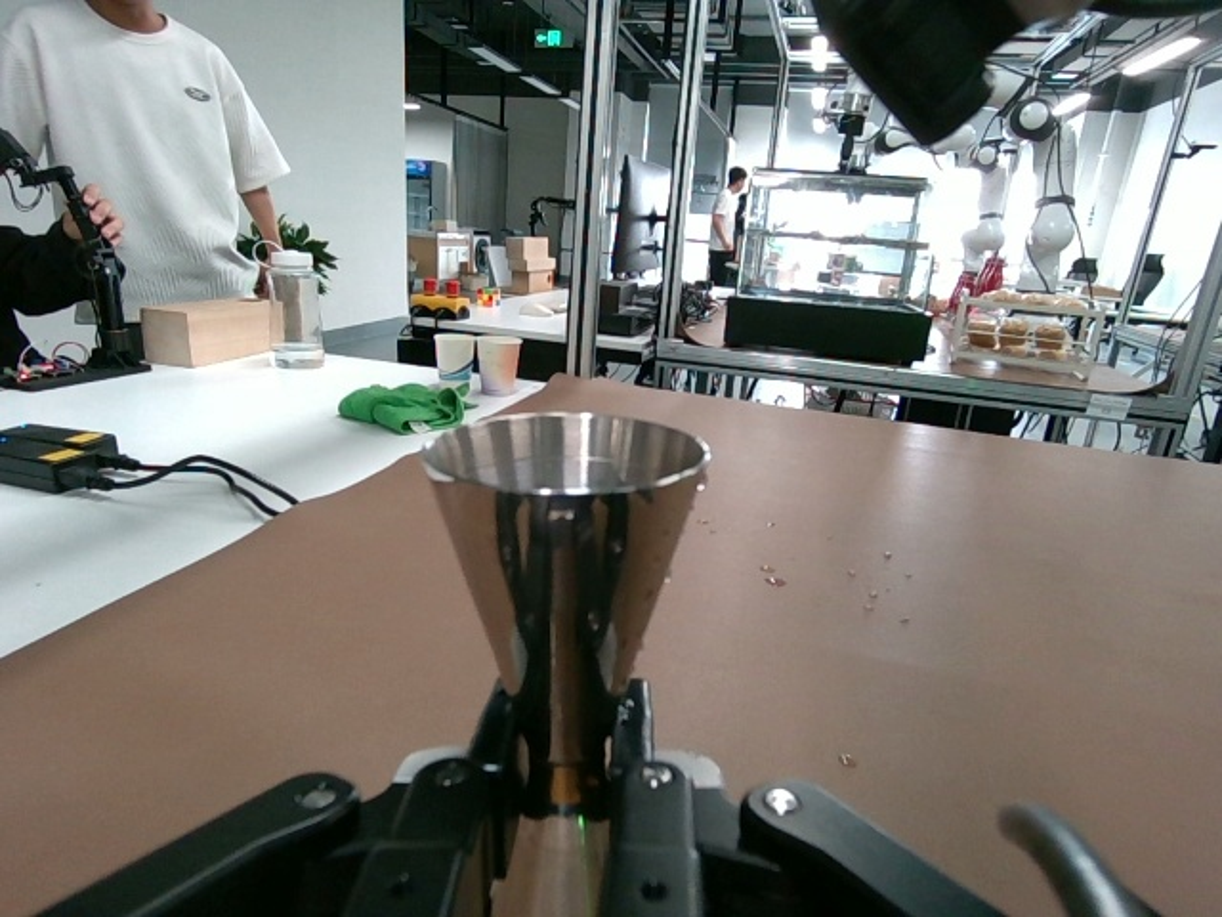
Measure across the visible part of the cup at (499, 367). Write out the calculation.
Physical span: about 9.2 cm
Edge pixels: (499, 337), (499, 394)
Span in the image = 394 - 337 = 57 px
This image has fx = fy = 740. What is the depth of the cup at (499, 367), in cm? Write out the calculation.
Depth = focal length * physical span / span in the image = 740 * 9.2 / 57 = 119.4 cm
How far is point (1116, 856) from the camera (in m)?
0.345
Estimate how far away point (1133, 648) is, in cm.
53.6
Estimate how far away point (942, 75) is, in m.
0.228
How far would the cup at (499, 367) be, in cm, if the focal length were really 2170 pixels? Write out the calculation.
Depth = focal length * physical span / span in the image = 2170 * 9.2 / 57 = 350.2 cm
